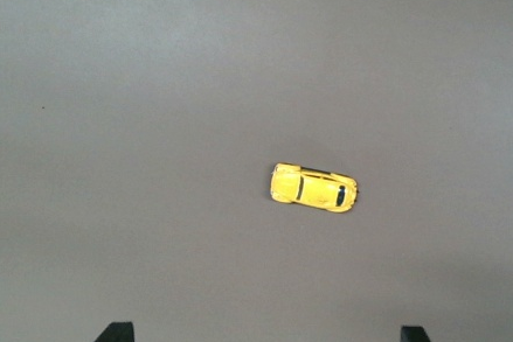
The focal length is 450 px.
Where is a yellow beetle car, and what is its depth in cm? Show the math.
Position in the image: (304, 186)
Edge pixels: (271, 180), (356, 196)
Size in the image = sqrt((356 - 271)**2 + (196 - 180)**2) = 86 px
Physical size ~ 10.4 cm
Distance = focal length * physical size / size in the image = 450 * 10.4 / 86 = 54.4 cm
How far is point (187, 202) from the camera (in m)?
0.586
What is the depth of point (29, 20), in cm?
57.1
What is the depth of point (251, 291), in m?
0.595
